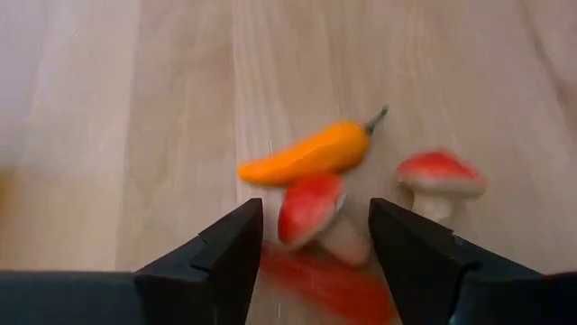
> Please tell me if, in the camera image, the end effector must shift up or down to be aimed at the orange pepper at (310, 151).
up
> If we only count the gripper's forward direction, how far is the orange pepper at (310, 151) from the fingertips? (Unit: millimeters)
8 mm
> How far must I translate sideways so my jaws align with the orange pepper at (310, 151)? (Unit: millimeters)
3 mm left
